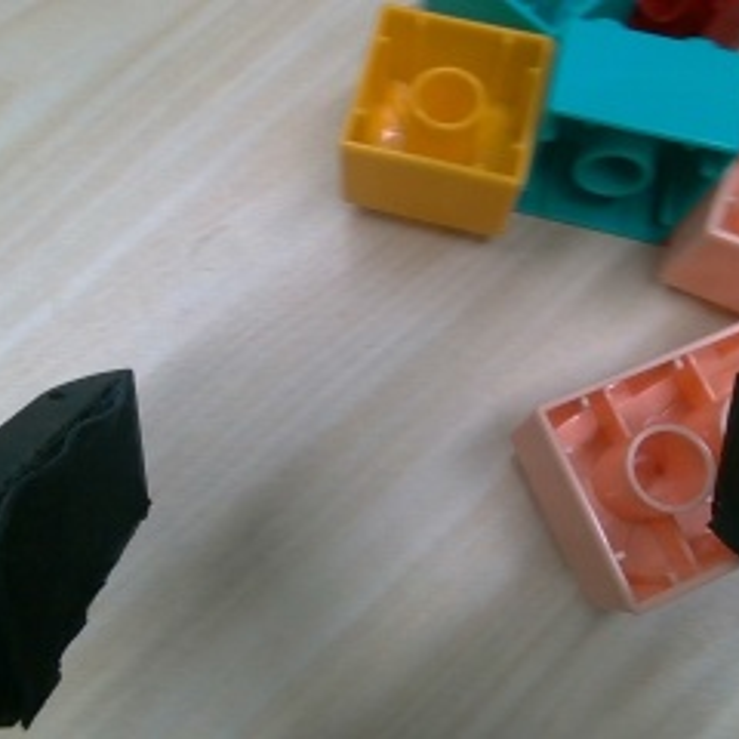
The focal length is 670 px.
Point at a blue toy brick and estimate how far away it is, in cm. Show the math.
Pixel: (648, 100)
Edges: (547, 111), (736, 155)
Size in pixels = sqrt((736 - 547)^2 + (155 - 111)^2) = 194 px
True size: about 3.0 cm
Depth = focal length * true size / size in pixels = 670 * 3.0 / 194 = 10.4 cm
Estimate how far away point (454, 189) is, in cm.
11.7
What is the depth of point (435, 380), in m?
0.126
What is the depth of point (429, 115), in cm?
12.3
